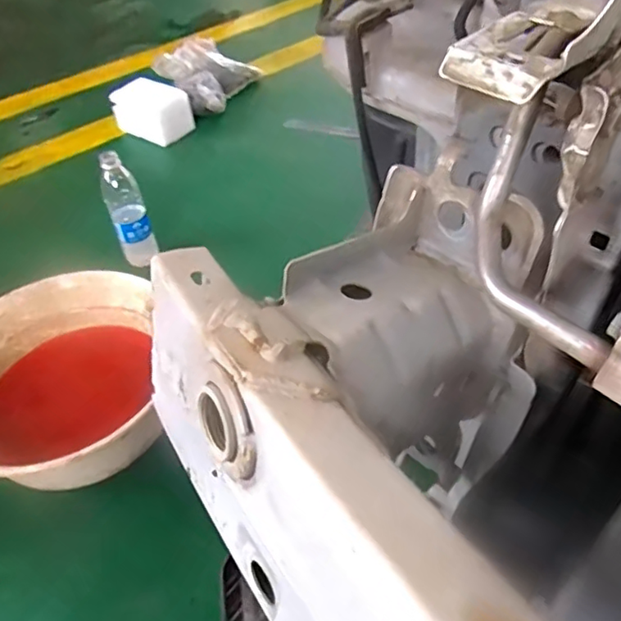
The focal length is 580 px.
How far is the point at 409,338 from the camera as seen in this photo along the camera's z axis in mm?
263

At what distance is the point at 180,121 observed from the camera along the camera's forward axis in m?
1.400

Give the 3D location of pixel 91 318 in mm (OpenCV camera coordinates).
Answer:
(-360, 13, 952)

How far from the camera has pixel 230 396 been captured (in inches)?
8.63

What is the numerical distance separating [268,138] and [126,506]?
0.910 metres

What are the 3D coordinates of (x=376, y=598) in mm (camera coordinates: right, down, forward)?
(19, 82, 166)

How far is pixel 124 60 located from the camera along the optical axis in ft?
5.734

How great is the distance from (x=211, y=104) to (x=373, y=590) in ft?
4.736

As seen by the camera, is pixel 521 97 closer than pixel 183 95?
Yes

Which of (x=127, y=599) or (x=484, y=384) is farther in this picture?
(x=127, y=599)

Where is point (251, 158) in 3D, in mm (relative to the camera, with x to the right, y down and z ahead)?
(-135, -350, 1336)

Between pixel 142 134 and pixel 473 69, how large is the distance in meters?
1.381

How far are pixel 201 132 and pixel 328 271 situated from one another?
127.6 cm

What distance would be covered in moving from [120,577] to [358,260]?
602mm

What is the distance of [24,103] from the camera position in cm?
160.4

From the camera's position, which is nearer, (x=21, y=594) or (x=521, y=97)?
(x=521, y=97)

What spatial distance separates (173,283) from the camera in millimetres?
268

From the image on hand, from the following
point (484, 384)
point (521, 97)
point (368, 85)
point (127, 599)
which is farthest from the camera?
point (127, 599)

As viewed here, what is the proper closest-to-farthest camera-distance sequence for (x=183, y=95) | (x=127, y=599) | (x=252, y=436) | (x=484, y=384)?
(x=252, y=436) → (x=484, y=384) → (x=127, y=599) → (x=183, y=95)

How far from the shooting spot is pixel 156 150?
1.413 m

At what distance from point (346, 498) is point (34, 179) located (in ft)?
4.810

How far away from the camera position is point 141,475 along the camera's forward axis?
2.550 feet

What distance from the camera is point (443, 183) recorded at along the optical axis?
29.9 cm
